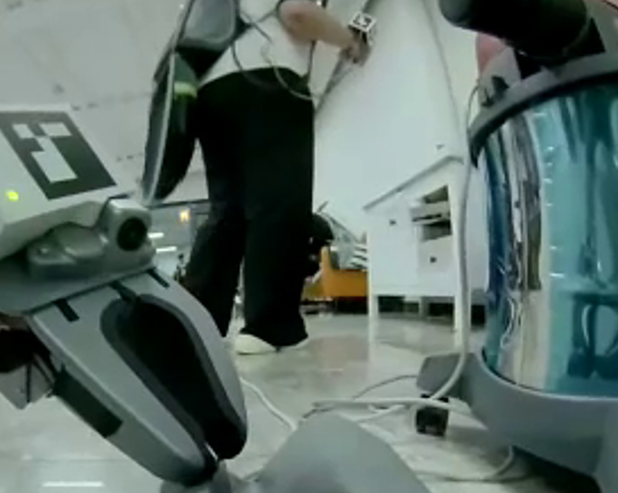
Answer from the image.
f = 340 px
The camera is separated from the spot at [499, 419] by 26.9 centimetres.
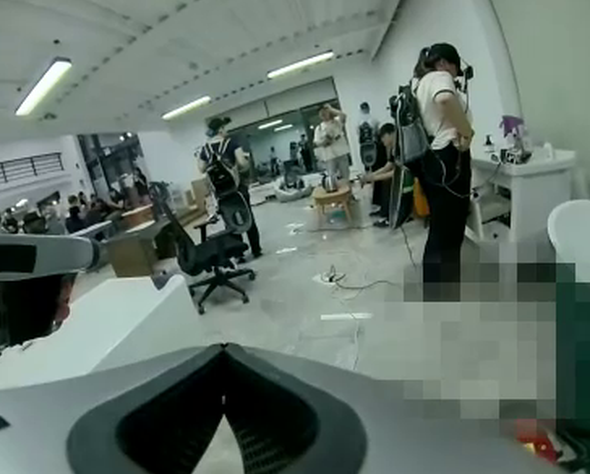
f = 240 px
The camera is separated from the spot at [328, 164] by 379.5 centimetres.
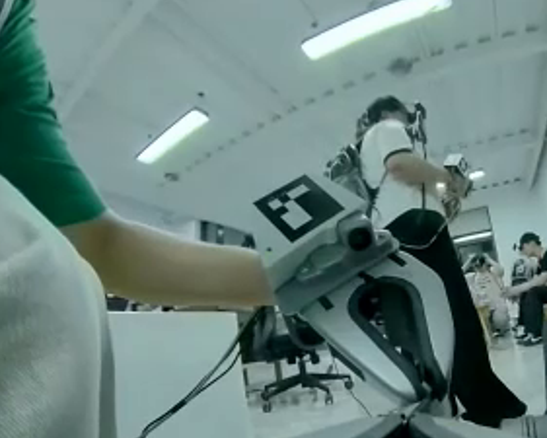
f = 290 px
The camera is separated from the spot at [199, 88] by 322.1 centimetres.
